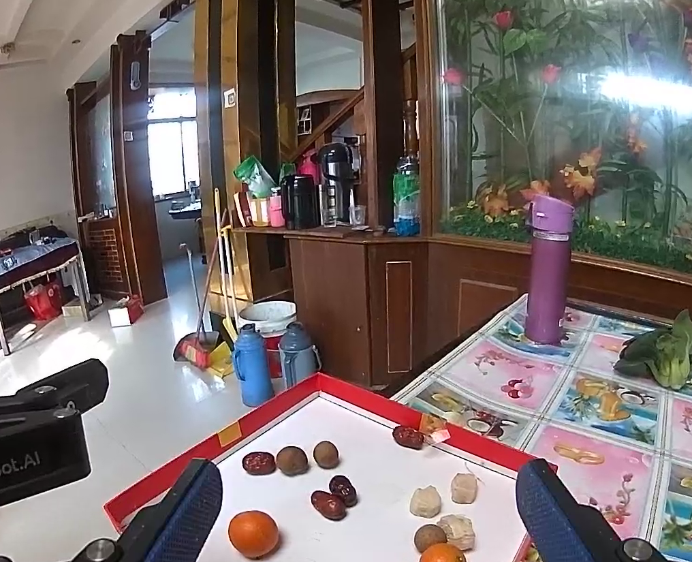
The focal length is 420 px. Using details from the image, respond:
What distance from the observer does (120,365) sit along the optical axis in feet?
7.424

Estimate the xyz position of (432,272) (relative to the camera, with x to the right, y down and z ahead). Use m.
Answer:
(0.338, -0.036, 1.624)

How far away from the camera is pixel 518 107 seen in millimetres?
1336

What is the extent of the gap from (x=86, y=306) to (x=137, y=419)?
2.054 metres

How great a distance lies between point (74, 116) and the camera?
3776mm

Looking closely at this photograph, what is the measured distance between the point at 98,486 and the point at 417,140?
1.833 meters

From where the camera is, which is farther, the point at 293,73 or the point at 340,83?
the point at 340,83

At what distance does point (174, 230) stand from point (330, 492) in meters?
4.417

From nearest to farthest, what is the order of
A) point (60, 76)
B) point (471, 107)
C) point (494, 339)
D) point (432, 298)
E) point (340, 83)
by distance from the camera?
1. point (494, 339)
2. point (471, 107)
3. point (432, 298)
4. point (60, 76)
5. point (340, 83)

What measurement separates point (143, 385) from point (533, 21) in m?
2.436

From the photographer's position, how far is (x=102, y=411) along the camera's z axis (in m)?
1.767

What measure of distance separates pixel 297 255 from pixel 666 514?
1686 mm

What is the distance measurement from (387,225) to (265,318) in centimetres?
74.3

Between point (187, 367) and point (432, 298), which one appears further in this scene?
point (187, 367)

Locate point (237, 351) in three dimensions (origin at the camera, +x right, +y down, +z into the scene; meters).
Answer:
(-0.468, 0.294, 1.743)

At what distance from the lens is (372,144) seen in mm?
1640

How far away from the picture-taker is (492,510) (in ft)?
0.913

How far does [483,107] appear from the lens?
1421 mm

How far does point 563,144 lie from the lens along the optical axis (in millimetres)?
1264

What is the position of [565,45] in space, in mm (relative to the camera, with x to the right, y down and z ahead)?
(735, -859, 1156)

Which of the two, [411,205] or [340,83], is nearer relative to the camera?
[411,205]

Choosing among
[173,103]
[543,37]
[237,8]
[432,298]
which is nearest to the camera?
[543,37]

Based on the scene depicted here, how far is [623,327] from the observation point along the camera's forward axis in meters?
0.619
